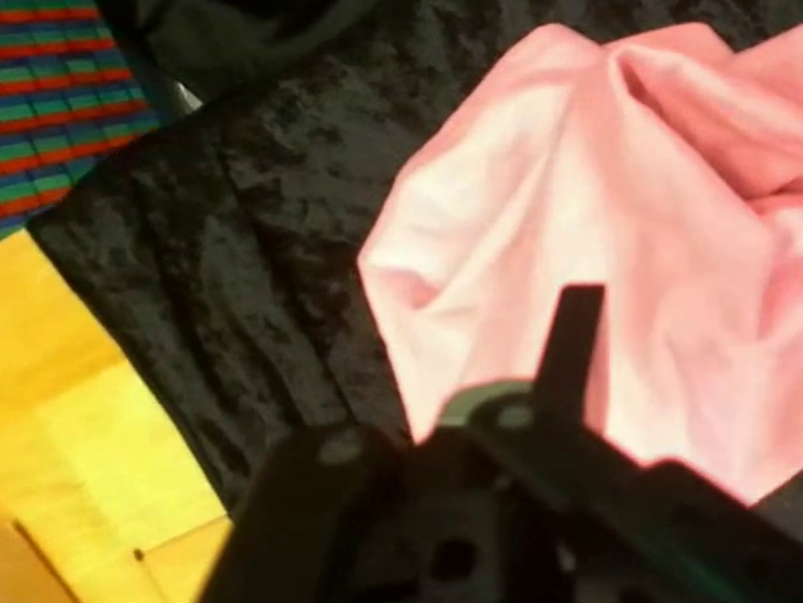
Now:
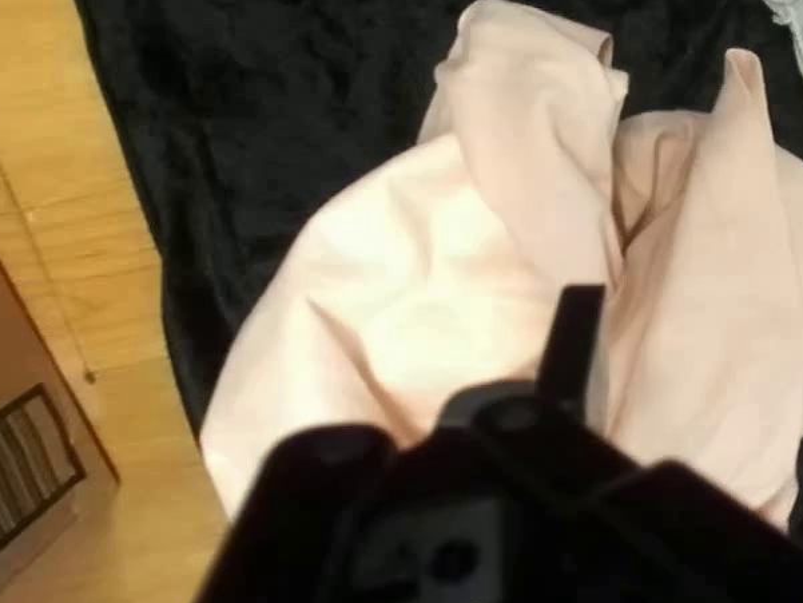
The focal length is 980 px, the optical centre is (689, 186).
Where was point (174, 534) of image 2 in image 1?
out of view
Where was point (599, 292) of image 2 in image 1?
on the gripper
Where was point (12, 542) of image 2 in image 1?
out of view
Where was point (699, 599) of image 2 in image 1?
on the gripper
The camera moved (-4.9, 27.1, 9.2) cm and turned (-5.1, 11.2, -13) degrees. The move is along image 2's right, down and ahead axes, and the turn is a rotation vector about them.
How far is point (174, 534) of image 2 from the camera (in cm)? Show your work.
Match in image 1: out of view, so can't triangulate
Depth by eye ≈ 36.5 cm
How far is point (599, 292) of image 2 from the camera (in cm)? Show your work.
Match in image 1: it moves with the camera, so can't triangulate
Depth by eye ≈ 15.2 cm
